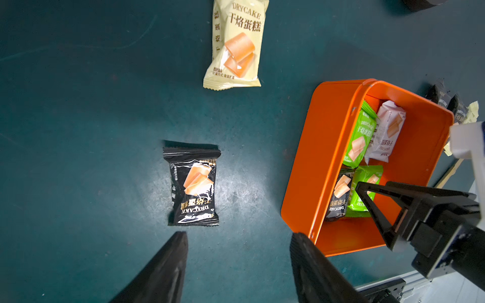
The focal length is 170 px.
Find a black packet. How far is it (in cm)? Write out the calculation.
Pixel: (192, 162)
Edge pixels: (189, 225), (192, 148)
Span in pixels = sqrt((192 - 189)^2 + (225 - 148)^2) = 77 px
Physical span: about 7.5 cm
Distance = focal length * physical span / span in pixels = 170 * 7.5 / 77 = 16.6 cm
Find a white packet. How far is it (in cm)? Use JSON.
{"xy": [391, 115], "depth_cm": 22.9}
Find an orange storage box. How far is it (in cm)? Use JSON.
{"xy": [349, 235], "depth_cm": 23.8}
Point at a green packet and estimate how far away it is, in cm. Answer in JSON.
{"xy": [362, 133], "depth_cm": 22.1}
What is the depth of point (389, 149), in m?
0.25
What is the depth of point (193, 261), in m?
0.20
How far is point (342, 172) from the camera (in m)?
0.23
